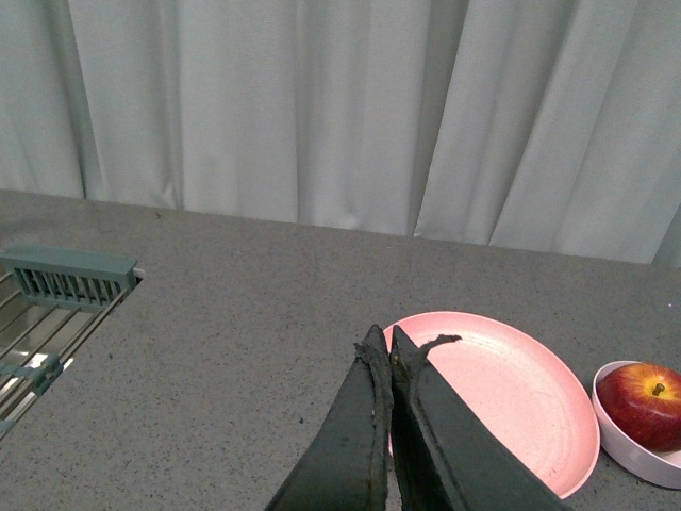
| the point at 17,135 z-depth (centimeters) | 72.0 |
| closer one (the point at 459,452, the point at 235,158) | point at 459,452 |
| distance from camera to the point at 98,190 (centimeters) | 78.1 |
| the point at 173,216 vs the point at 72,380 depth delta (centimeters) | 29.9 |
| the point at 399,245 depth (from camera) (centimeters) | 70.2 |
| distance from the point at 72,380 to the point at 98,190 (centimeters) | 45.7 |
